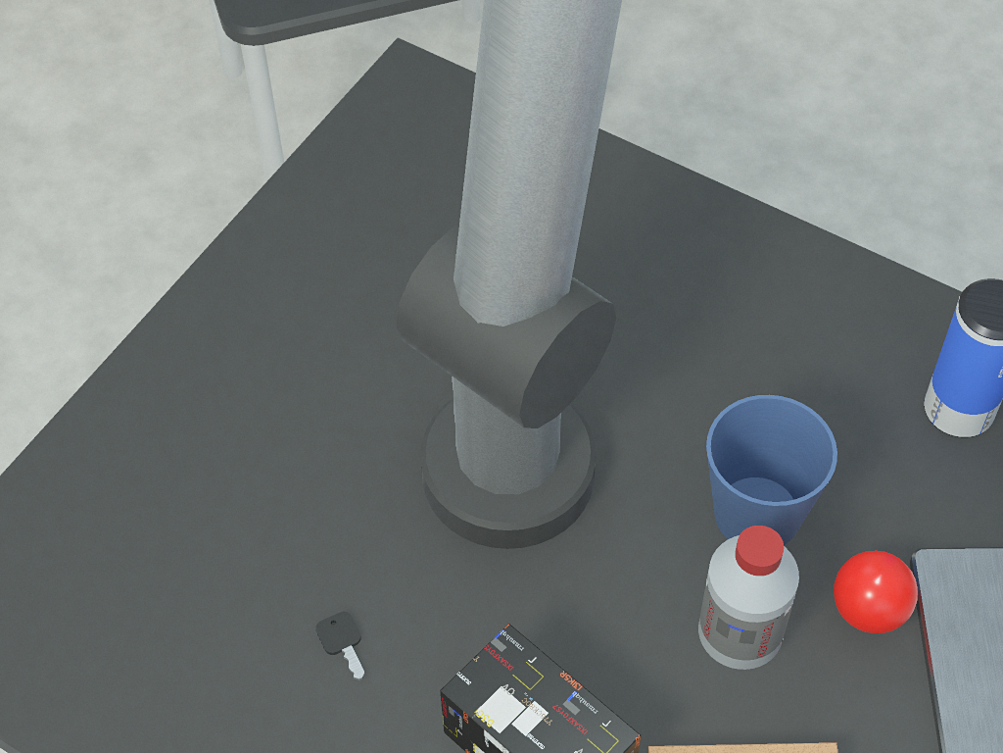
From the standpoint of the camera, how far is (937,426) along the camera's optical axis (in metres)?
1.304

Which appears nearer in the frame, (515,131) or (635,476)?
(515,131)

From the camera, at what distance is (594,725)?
1.105m

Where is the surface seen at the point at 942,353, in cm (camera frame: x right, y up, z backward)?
(31.9, 1.7, -125.9)

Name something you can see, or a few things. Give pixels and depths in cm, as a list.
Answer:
- cup (768, 464): 127.1 cm
- bottle (747, 598): 112.9 cm

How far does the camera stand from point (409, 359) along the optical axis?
1.352 metres

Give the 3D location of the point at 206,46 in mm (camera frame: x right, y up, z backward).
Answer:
(-456, 508, -2689)

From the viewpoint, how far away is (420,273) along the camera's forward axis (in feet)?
3.628

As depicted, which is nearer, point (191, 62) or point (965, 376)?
point (965, 376)

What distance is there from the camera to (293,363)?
53.18 inches

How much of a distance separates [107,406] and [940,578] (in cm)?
63.0

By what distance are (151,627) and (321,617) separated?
0.393ft

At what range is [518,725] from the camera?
3.629 feet

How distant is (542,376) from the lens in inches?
42.77

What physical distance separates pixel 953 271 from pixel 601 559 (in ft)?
4.371

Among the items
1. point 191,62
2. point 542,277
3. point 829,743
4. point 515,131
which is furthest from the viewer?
point 191,62

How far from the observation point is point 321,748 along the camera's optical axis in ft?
3.850

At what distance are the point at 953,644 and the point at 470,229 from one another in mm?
454
